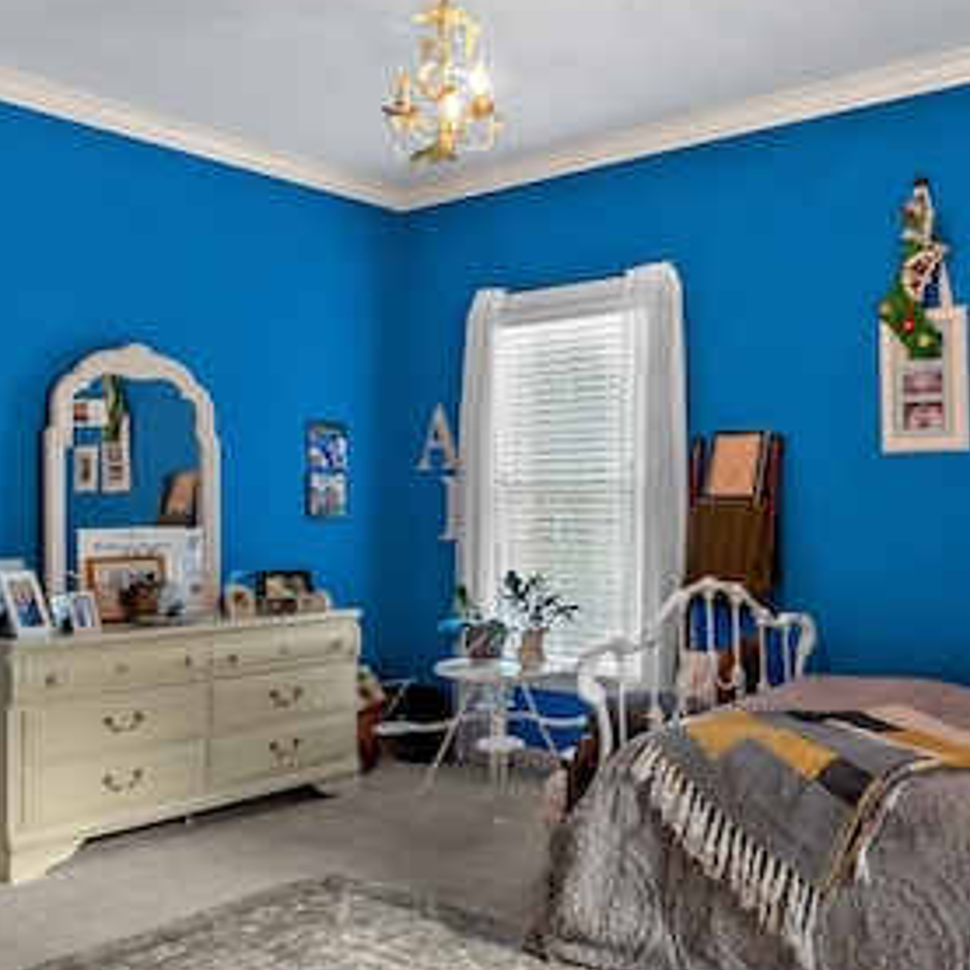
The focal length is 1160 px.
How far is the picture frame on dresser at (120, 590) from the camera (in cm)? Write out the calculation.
Edge pixels: (82, 583), (165, 583)
Physical size ≈ 32.1 cm
Size in pixels = 165 - 82 = 83 px
Distance = focal length · physical size / size in pixels = 1160 · 32.1 / 83 = 448.6 cm
